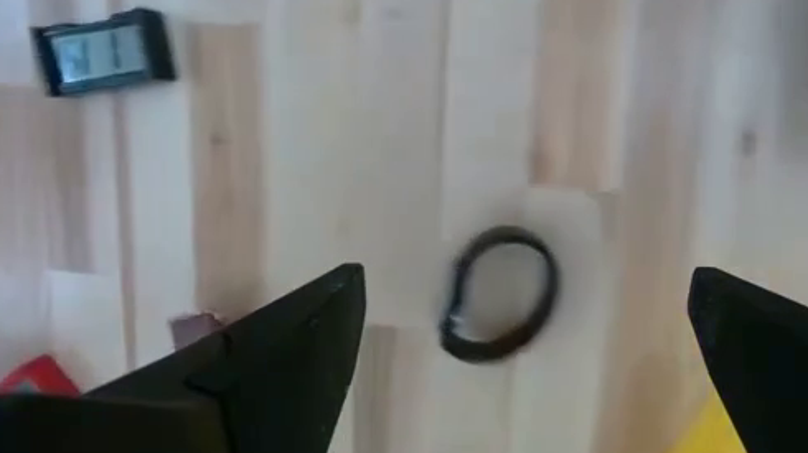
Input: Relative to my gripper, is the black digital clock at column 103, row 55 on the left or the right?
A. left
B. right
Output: A. left
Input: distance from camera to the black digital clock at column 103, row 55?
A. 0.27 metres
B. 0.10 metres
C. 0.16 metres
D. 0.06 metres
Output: A. 0.27 metres
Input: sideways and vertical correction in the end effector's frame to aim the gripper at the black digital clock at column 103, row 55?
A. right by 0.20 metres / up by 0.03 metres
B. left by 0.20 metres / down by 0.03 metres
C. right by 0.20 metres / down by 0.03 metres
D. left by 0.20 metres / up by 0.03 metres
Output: D. left by 0.20 metres / up by 0.03 metres
